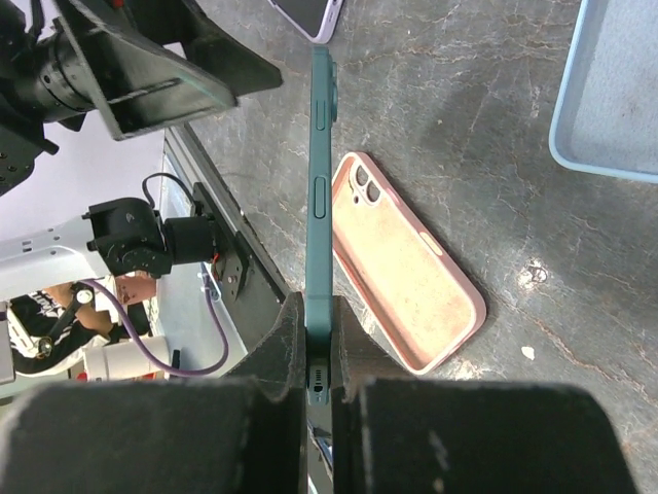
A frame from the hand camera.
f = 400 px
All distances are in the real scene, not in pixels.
Distance from point (326,333) to point (155,221)? Tell me briefly.
My estimate is 17.8 inches.
Distance of point (196,300) from the lens? Tell me briefly.
The camera is 26.8 inches from point (196,300).
How far does the camera sit from point (629,129)? Tell me briefly.
I'd say 6.2 inches.
Quick one: point (326,333) nearer the lens than point (118,189)? Answer yes or no.
Yes.
For point (265,200) and point (381,428), whose distance to the camera is larger? Tell me briefly.
It's point (265,200).
Using depth, how far is point (118,189) from point (629,129)? Tell me briefly.
Roughly 32.0 inches.
